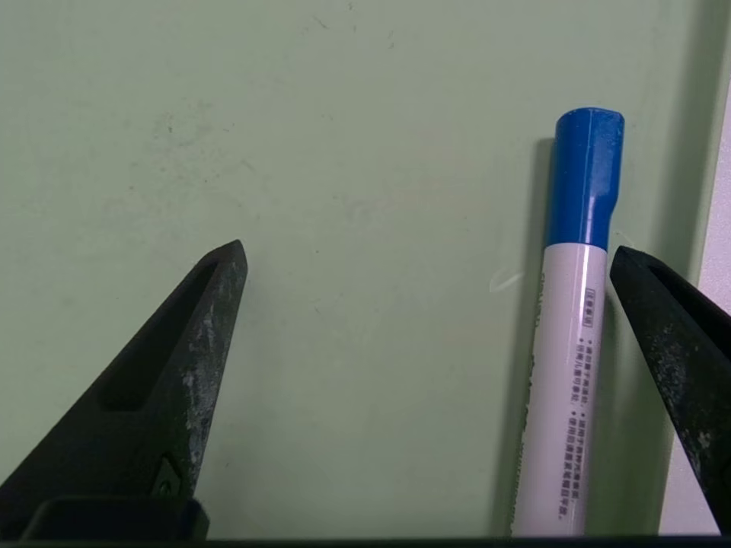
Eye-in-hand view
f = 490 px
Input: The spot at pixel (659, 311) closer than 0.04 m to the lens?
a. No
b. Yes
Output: a. No
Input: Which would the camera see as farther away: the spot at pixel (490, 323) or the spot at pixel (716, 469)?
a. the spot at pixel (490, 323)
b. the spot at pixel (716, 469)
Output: a. the spot at pixel (490, 323)
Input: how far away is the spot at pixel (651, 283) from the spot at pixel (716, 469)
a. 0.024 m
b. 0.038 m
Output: b. 0.038 m
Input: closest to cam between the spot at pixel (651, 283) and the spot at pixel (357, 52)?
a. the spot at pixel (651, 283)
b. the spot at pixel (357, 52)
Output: a. the spot at pixel (651, 283)
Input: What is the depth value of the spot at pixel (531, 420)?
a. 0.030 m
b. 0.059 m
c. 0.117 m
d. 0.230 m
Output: c. 0.117 m
